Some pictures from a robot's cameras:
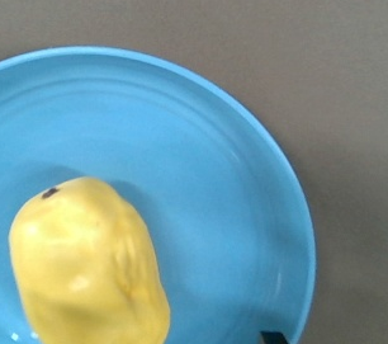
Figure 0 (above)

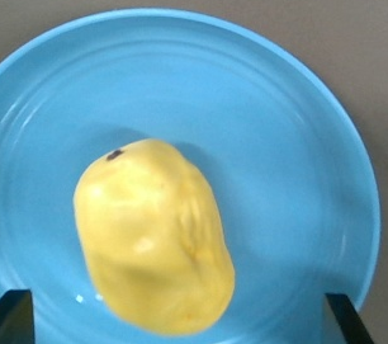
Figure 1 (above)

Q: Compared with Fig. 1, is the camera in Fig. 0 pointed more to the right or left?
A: right
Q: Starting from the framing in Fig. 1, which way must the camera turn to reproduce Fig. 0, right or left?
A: right
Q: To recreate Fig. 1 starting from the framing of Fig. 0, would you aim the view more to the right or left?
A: left
